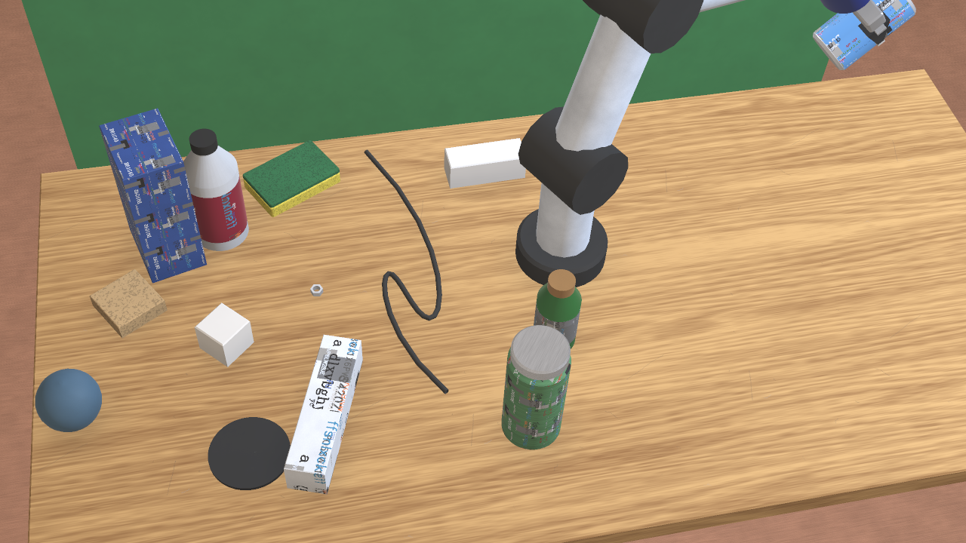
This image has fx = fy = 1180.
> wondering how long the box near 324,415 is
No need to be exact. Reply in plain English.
Roughly 0.2m.
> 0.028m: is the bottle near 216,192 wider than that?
yes
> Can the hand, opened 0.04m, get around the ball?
no
